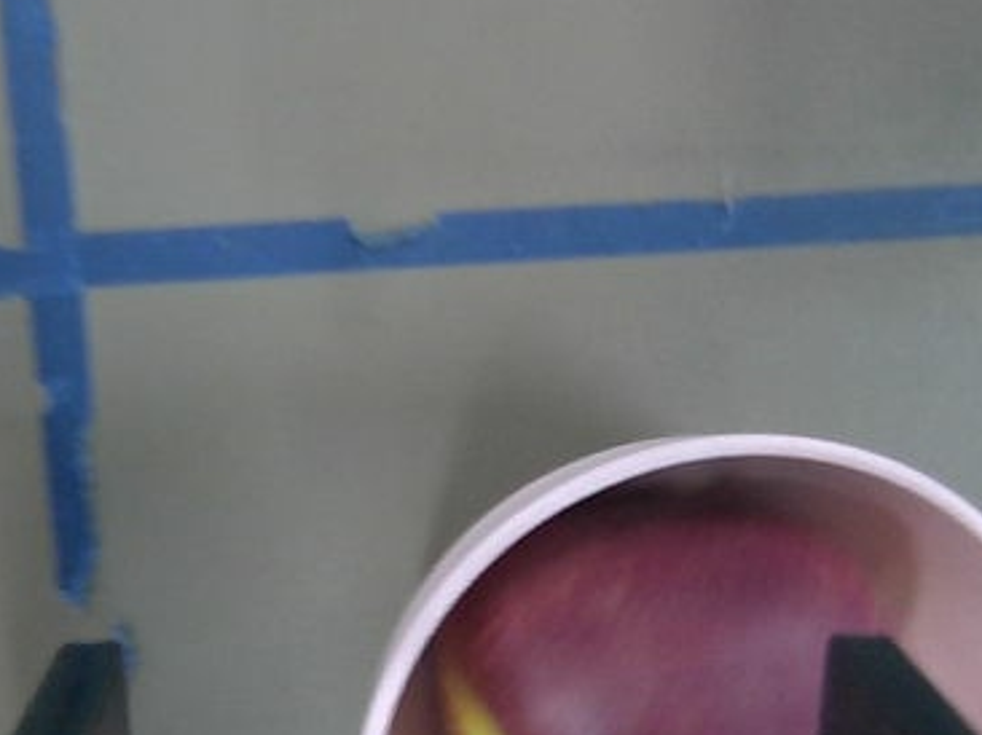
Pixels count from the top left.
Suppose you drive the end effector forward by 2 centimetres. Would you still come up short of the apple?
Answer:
yes
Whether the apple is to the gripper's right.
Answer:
yes
